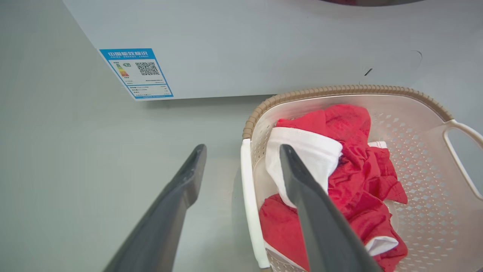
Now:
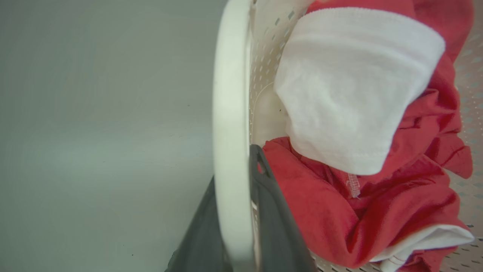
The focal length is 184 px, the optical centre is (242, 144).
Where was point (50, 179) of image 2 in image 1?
out of view
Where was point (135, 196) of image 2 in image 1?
out of view
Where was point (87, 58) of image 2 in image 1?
[76, 243]
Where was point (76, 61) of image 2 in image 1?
[62, 248]
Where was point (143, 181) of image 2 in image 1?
out of view
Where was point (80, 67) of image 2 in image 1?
[66, 256]
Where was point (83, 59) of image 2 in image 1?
[71, 245]
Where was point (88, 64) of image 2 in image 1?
[76, 252]
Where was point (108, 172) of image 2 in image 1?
out of view
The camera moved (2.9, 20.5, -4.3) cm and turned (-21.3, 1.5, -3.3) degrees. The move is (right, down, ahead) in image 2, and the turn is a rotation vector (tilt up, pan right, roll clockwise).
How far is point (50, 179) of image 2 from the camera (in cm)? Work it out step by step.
In image 1: out of view, so can't triangulate
Estimated depth ≈ 32.9 cm
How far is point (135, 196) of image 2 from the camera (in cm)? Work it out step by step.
In image 1: out of view, so can't triangulate
Estimated depth ≈ 32.9 cm
